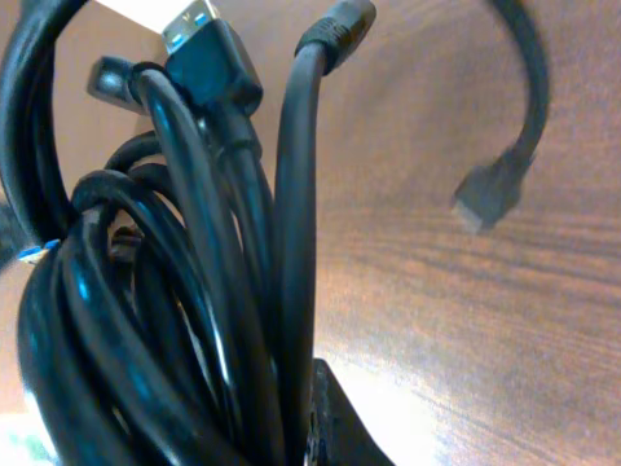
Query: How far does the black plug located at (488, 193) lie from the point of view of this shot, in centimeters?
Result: 22.6 cm
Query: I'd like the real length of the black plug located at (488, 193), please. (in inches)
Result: 1.7 in
